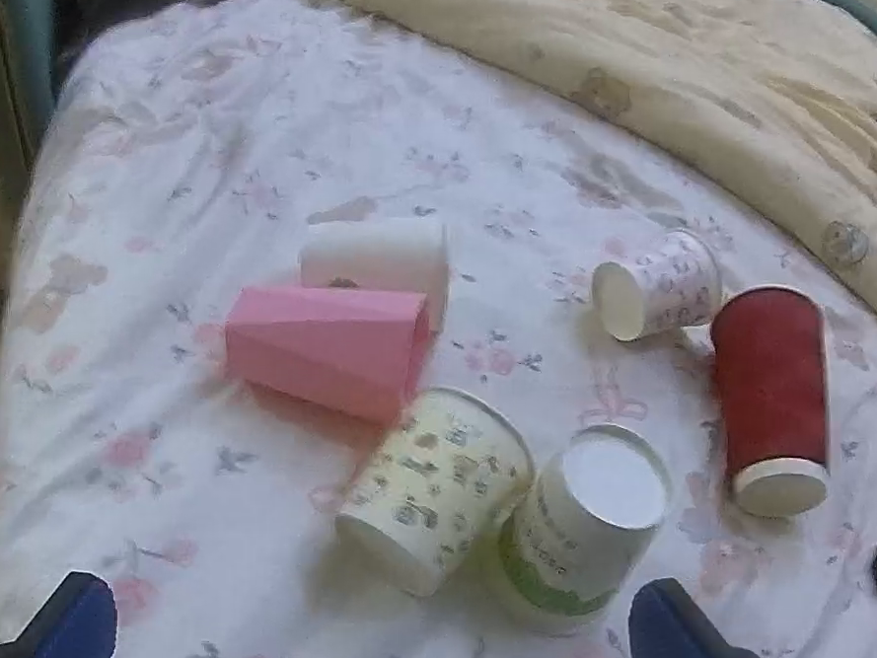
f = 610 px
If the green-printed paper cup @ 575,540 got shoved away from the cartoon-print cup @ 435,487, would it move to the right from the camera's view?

yes

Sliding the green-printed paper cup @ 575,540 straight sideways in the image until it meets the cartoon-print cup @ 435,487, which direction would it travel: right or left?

left

